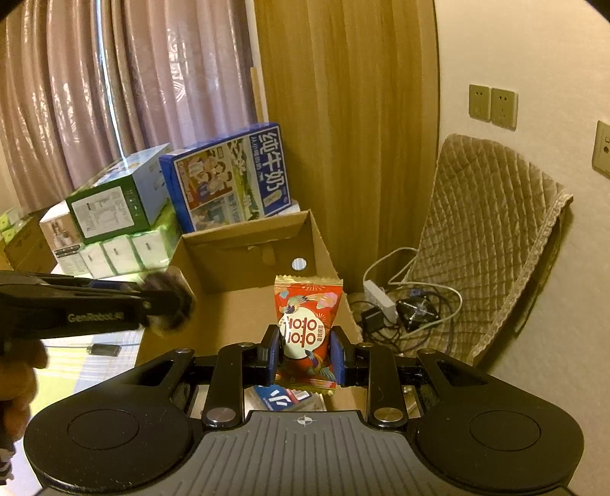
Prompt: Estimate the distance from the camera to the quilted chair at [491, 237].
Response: The distance from the camera to the quilted chair at [491, 237] comes out to 0.536 meters.

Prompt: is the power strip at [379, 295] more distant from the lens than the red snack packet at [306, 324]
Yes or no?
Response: yes

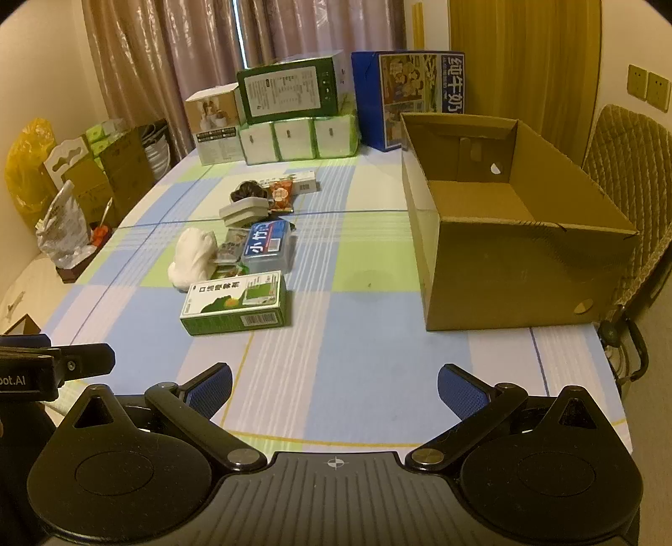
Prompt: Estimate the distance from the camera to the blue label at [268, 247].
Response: The distance from the camera to the blue label at [268, 247] comes out to 0.382 meters.

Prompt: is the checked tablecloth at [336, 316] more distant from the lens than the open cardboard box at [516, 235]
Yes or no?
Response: yes

